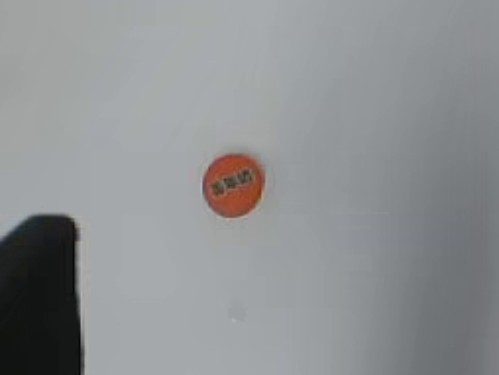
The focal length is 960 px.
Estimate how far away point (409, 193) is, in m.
0.477
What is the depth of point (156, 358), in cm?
45.3
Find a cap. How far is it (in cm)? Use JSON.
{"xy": [232, 183], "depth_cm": 46.2}
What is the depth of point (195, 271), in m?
0.463
